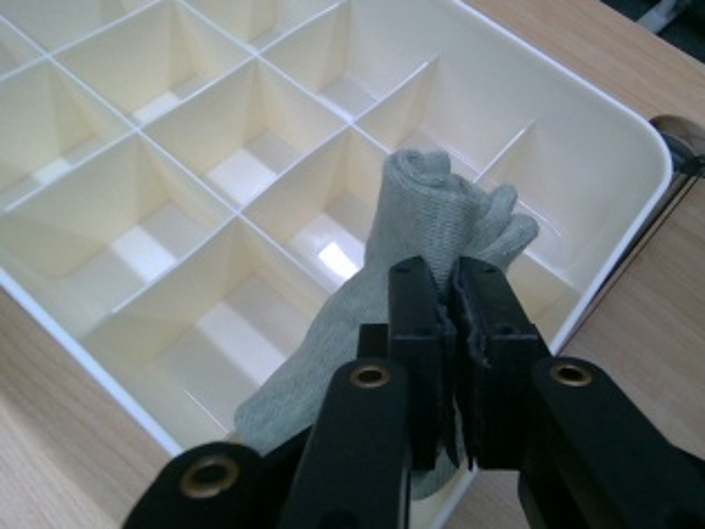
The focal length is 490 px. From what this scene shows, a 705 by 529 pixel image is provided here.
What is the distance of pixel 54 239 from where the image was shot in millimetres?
205

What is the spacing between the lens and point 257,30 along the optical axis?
292 millimetres

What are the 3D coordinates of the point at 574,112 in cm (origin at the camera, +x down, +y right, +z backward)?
(-6.5, 9.5, -19.8)

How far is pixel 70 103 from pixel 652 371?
0.29 meters

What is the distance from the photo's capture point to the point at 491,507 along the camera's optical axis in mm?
186

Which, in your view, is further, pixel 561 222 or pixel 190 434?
pixel 561 222

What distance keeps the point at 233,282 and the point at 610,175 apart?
17.2 centimetres

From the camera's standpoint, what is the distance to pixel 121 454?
0.19 meters

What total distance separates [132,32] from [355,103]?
0.11m

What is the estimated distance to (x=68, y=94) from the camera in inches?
9.07

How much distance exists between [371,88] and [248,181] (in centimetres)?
9.0

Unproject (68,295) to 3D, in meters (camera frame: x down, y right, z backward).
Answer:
(0.013, -0.119, -0.217)

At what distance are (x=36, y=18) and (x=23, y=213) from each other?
13.2 centimetres

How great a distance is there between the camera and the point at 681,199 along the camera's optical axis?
0.26m

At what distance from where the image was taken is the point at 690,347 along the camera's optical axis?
217mm

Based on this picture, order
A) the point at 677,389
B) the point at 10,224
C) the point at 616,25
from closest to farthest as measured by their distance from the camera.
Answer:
the point at 10,224
the point at 677,389
the point at 616,25

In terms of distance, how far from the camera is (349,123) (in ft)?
0.68

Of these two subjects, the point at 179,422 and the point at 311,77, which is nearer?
the point at 179,422

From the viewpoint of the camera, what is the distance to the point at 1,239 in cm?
18.6

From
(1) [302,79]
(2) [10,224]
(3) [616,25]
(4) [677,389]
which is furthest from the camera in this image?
(3) [616,25]

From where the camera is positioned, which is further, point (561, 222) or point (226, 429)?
point (561, 222)

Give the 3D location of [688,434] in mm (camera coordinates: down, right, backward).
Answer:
(75, 148, -199)

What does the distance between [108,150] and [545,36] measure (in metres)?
0.28
